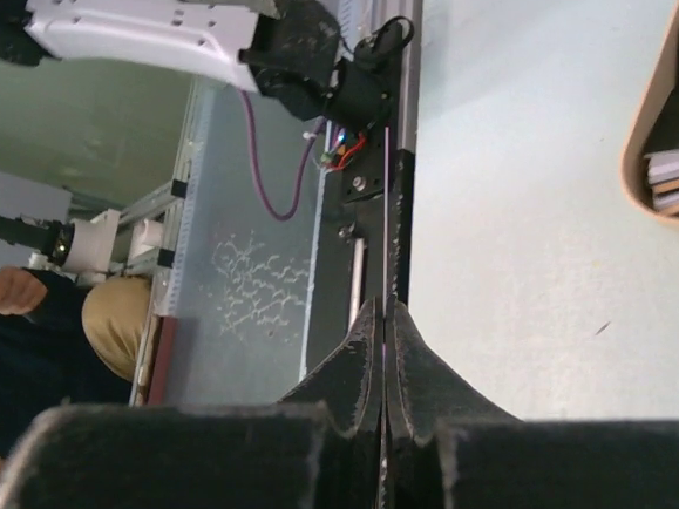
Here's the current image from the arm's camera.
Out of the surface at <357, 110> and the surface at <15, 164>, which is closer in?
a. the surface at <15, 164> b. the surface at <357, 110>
b
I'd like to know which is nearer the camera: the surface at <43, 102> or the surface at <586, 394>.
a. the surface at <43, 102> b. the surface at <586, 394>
b
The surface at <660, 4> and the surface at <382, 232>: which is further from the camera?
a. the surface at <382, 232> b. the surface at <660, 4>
a
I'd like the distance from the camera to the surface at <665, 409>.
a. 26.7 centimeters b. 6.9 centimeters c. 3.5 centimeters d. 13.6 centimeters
a
